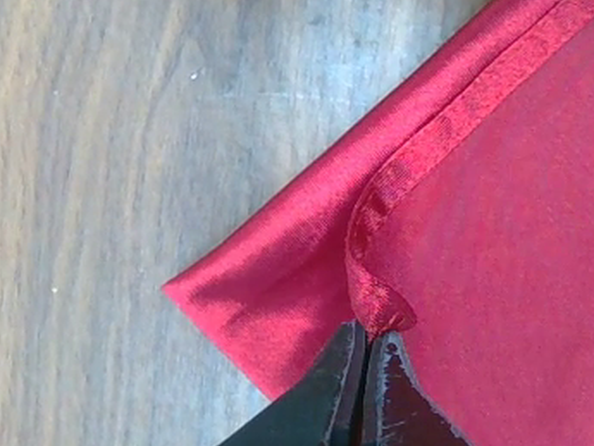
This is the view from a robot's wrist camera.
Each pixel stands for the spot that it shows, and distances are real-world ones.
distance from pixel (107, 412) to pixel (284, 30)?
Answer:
Straight line: 11.7 centimeters.
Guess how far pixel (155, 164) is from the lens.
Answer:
It's roughly 18.9 centimeters from the lens.
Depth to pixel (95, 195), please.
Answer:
Approximately 19.3 centimeters.
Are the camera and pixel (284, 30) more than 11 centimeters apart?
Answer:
yes
